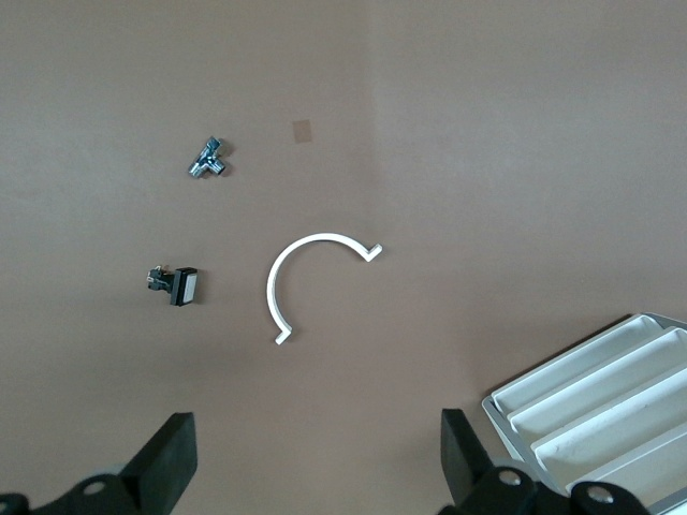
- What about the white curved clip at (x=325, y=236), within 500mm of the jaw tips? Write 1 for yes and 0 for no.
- 1
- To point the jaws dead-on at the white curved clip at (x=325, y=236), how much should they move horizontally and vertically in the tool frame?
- left by 20mm; up by 61mm
